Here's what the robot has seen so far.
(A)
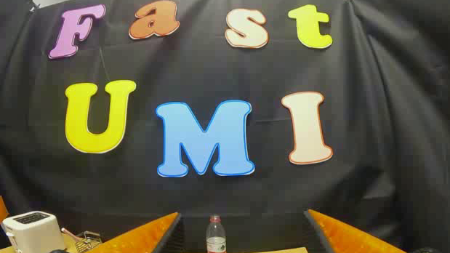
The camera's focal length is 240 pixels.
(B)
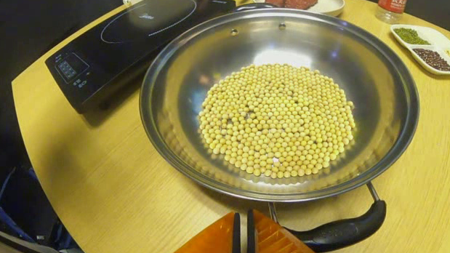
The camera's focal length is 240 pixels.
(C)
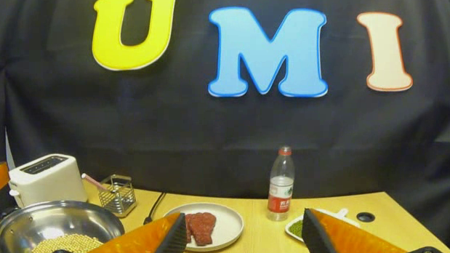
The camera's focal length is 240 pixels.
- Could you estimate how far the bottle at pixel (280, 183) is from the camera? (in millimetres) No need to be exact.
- I'd say 535 mm.
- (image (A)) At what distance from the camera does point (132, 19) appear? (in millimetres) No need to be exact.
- Estimated at 933 mm.
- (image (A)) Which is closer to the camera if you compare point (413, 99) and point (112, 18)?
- The nearer one is point (413, 99).
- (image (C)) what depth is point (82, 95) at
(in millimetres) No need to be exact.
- Point (82, 95) sits about 659 mm away.
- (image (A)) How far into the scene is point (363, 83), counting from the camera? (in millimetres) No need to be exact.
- 787 mm or so.
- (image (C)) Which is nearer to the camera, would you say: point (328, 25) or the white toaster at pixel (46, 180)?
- Pretty sure it's the white toaster at pixel (46, 180).
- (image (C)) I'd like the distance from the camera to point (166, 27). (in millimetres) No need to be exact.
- 617 mm or so.
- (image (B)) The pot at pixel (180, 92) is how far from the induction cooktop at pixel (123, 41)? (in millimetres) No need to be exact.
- ~179 mm
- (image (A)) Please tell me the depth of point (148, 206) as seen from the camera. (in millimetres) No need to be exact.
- 765 mm.
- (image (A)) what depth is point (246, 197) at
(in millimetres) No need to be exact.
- About 771 mm.
